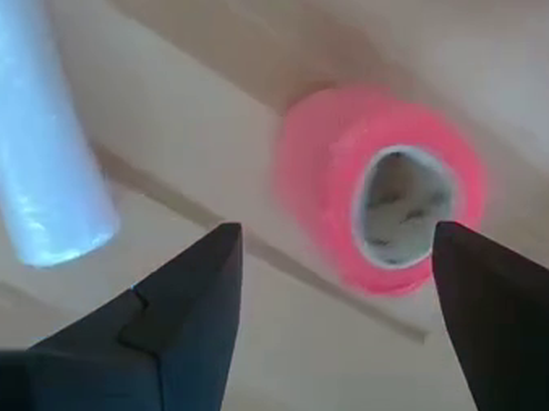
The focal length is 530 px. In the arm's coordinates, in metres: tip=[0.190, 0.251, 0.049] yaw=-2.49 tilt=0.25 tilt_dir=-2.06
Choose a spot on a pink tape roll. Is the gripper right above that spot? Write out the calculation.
Pink tape roll: pixel (378, 165)
Going straight down, the gripper lands at: (315, 207)
Gap right in the image ≈ 0.014 m
Gap up in the image ≈ 0.010 m
Image right, in the arm's axes = (cos(yaw), sin(yaw)) = (cos(-2.49), sin(-2.49)) = (-0.795, -0.606)
Image up, in the arm's axes = (-sin(yaw), cos(yaw)) = (0.606, -0.795)
Move = gap right × image right + gap up × image up = 0.014 × (-0.795, -0.606) + 0.010 × (0.606, -0.795) = (-0.005, -0.016) m
New position = tip + move = (0.190, 0.251) + (-0.005, -0.016) = (0.185, 0.235) m
Length of the move = √((-0.005)² + (-0.016)²) = 0.017 m
Lined up (within 0.02 m)? 0.017 < 0.02, so yes
